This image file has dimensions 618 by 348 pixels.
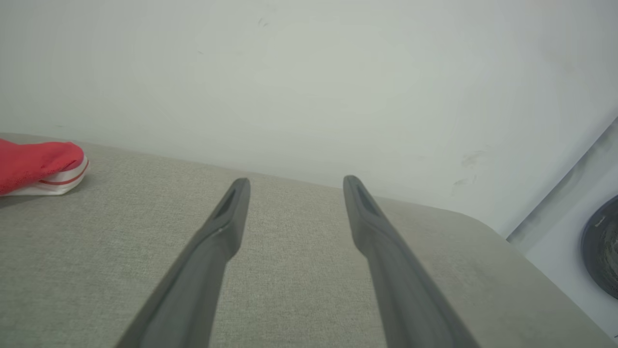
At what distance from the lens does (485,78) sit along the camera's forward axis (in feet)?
2.109

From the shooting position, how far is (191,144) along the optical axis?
56.3cm

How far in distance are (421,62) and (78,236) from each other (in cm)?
70.6

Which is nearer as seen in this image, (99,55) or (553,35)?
(99,55)

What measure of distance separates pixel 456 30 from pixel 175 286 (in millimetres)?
734

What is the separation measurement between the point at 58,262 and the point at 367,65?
23.82 inches

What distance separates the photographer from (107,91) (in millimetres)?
476

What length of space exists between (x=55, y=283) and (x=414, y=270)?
0.904ft

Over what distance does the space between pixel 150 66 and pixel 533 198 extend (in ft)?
4.652

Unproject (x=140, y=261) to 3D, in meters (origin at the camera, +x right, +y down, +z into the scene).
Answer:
(-0.161, 0.092, 0.224)

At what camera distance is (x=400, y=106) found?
629 millimetres

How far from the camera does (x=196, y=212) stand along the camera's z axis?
0.305m

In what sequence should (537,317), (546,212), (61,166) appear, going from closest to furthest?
(61,166), (537,317), (546,212)

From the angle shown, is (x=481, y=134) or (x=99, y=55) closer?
(x=99, y=55)

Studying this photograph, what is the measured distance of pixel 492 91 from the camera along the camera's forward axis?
0.669m

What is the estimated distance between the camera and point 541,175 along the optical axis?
35.98 inches

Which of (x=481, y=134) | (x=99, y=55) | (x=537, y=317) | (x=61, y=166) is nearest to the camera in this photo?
(x=61, y=166)

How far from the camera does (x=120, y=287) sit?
0.199 m

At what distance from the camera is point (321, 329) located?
22.6cm

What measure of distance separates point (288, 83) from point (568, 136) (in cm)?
107.0

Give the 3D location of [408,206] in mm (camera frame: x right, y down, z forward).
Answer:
(231, 91, 541)

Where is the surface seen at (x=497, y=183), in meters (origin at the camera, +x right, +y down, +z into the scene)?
(0.708, 0.064, 0.868)

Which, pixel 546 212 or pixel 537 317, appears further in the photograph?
pixel 546 212
